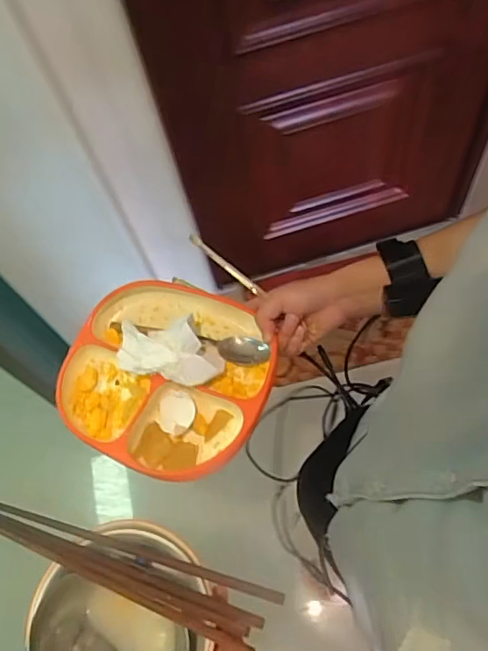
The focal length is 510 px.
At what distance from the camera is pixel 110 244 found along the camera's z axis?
1065mm

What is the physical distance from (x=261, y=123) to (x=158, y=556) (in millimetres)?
1090

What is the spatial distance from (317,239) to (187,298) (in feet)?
3.712

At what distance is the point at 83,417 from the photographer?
52.4 centimetres

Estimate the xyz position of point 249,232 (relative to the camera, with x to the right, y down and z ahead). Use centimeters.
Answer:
(1.6, -29.0, 155.2)

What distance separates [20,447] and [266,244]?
3.373 ft

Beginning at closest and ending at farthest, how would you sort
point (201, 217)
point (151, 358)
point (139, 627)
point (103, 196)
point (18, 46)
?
point (139, 627) < point (151, 358) < point (18, 46) < point (103, 196) < point (201, 217)

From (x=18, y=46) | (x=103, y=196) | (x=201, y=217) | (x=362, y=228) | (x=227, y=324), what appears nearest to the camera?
(x=227, y=324)

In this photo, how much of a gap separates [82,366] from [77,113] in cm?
50.0

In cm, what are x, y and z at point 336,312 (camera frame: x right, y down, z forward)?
(9.4, -1.4, 52.1)

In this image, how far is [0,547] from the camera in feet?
5.009

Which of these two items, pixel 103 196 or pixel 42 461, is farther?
pixel 42 461

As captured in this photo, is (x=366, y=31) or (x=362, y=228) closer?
(x=366, y=31)

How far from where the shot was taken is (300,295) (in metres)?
0.516

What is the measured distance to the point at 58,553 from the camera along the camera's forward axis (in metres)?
0.393

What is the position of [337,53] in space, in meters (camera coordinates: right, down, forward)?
(0.201, -0.582, 1.060)

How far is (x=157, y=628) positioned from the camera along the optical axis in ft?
1.315

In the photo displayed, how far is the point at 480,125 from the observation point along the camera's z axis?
1.587m

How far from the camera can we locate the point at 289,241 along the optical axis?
1605mm

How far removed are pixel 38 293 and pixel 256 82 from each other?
658 mm

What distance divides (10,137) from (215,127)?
1.804 feet

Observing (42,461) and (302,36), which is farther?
(42,461)

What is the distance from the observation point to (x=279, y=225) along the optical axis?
5.030ft
